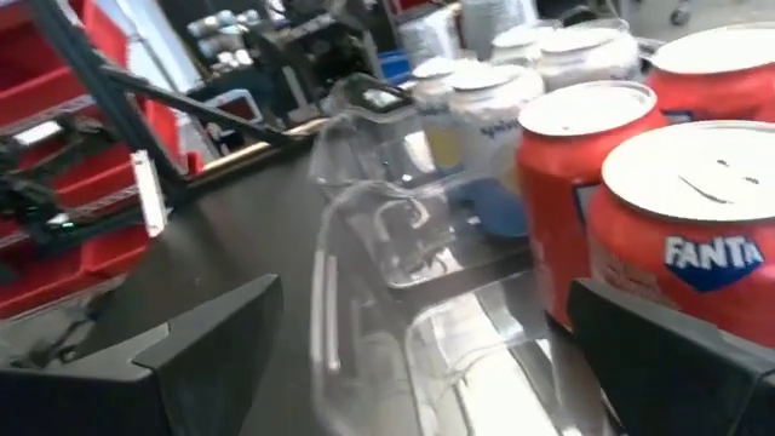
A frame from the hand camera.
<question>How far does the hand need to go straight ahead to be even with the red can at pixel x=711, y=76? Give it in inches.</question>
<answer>About 3.1 inches.</answer>
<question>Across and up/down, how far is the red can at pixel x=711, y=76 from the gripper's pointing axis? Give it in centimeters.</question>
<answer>Aligning the claw with the red can at pixel x=711, y=76 in the gripper's frame takes 12.6 centimeters to the right and 5.5 centimeters up.</answer>
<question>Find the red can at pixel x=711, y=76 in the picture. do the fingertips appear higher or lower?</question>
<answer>The fingertips are lower in the picture.</answer>
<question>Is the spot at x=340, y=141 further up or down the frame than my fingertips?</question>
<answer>The spot at x=340, y=141 is further up in the frame.</answer>
